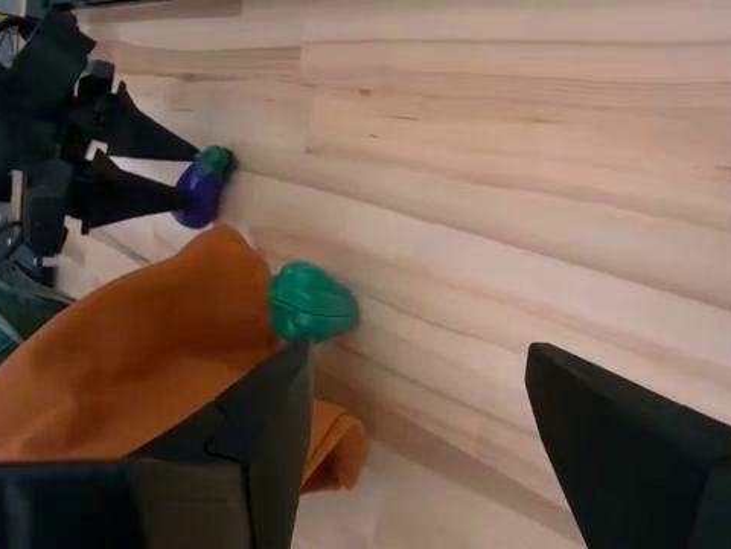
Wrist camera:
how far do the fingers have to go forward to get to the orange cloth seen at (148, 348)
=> 5.8 in
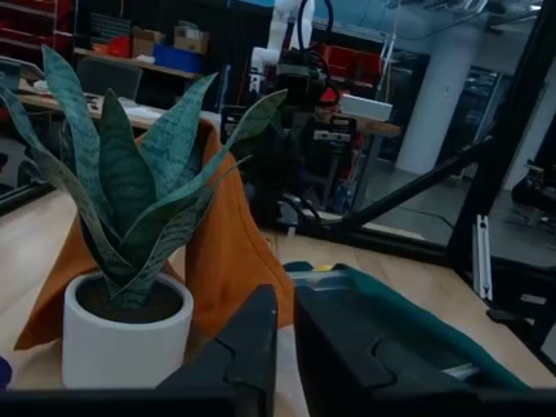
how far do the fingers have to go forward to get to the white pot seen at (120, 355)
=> 5.8 in
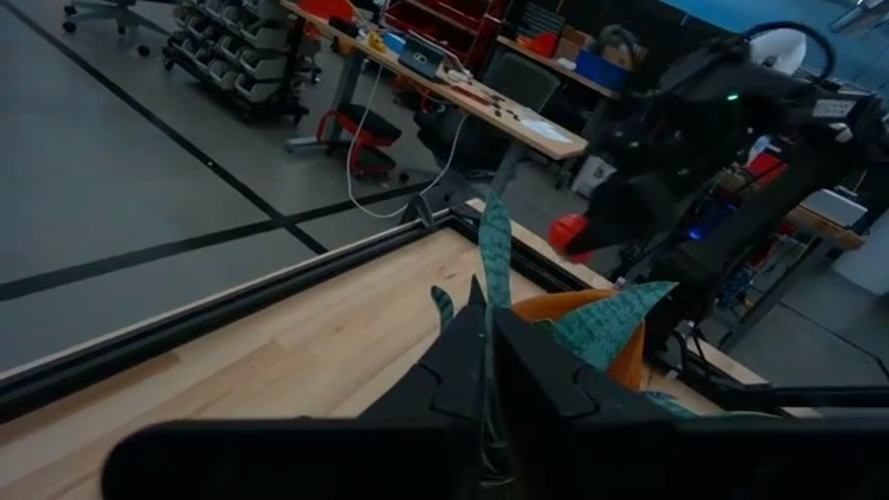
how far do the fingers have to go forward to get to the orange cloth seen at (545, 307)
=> 7.2 in
